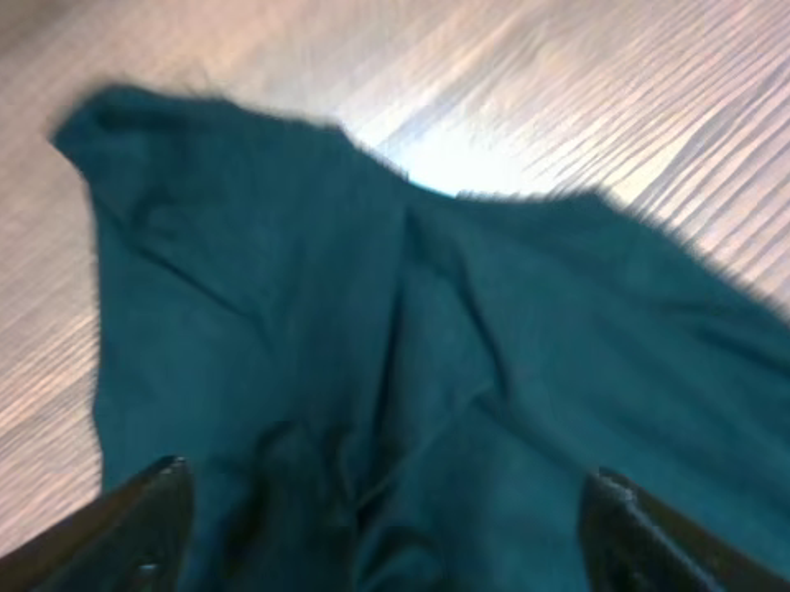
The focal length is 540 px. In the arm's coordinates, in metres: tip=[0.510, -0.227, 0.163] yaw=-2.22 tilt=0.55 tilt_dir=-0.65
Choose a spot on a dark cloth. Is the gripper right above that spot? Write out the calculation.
Dark cloth: at (397, 351)
Going straight down, the gripper lands at: (388, 400)
Error right in the image: about 0.005 m
Error up in the image: about 0.024 m
Image right, in the arm's axes = (cos(yaw), sin(yaw)) = (cos(-2.22), sin(-2.22)) = (-0.605, -0.797)
Image up, in the arm's axes = (-sin(yaw), cos(yaw)) = (0.797, -0.605)
Move = error right * image right + error up * image up = 0.005 * (-0.605, -0.797) + 0.024 * (0.797, -0.605) = (0.016, -0.019) m
Target = tip + move = (0.510, -0.227) + (0.016, -0.019) = (0.526, -0.246) m
Distance to move = sqrt(0.016^2 + (-0.019)^2) = 0.025 m
Lined up (within 0.02 m)? 0.025 >= 0.02, so no
